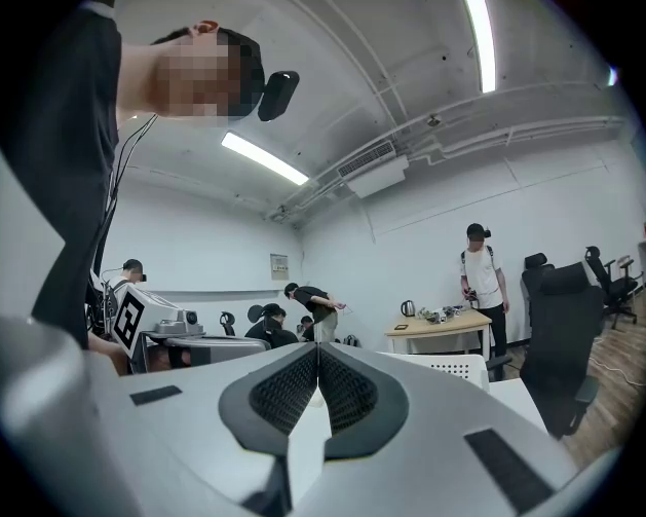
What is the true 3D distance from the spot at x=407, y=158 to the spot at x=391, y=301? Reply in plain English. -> They're about 7.5 feet apart.
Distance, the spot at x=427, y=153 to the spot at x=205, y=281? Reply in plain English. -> I'd say 12.5 feet.
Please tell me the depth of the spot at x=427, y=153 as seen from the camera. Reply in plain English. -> It's about 5.8 feet away.
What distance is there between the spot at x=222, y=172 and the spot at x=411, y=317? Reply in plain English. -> Just about 12.0 feet.
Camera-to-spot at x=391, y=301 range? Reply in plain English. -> Roughly 8.1 feet from the viewpoint.
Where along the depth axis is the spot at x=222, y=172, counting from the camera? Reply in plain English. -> 6.9 feet or so.
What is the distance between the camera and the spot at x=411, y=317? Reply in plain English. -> I'd say 6.3 feet.
